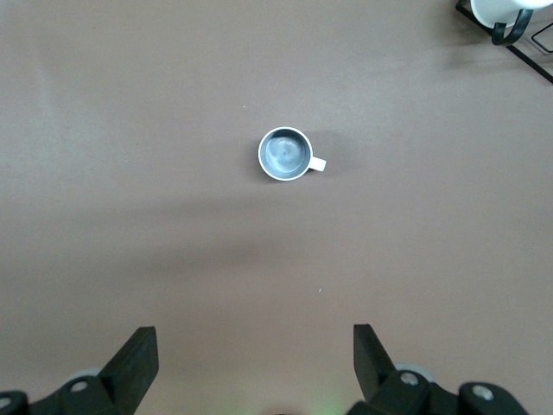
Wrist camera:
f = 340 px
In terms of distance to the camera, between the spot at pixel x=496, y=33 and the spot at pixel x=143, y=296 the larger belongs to the spot at pixel x=143, y=296.
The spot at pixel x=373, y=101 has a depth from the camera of 580 millimetres.
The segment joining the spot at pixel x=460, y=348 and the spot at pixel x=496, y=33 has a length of 570 millimetres.
